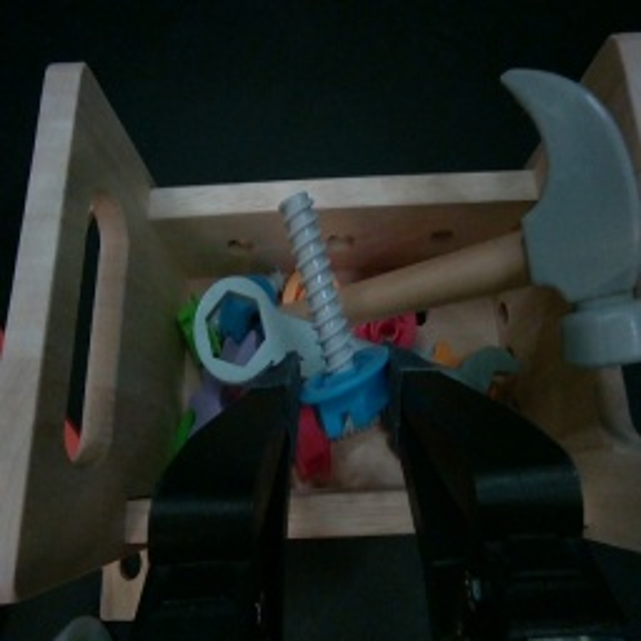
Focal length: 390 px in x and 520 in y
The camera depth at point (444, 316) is 23.5 cm.
